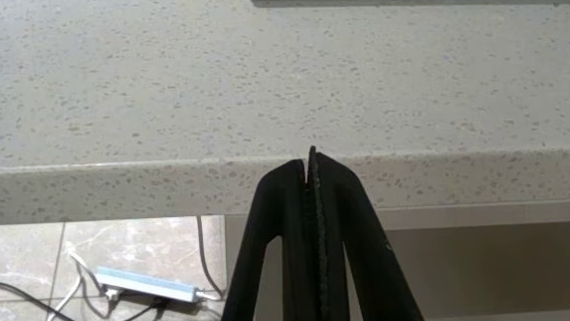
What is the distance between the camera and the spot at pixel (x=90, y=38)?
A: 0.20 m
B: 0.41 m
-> B
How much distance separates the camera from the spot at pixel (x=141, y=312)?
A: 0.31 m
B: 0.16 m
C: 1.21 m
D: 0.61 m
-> C
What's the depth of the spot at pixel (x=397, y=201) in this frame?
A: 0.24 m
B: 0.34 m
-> B
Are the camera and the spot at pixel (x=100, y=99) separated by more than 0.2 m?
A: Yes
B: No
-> A
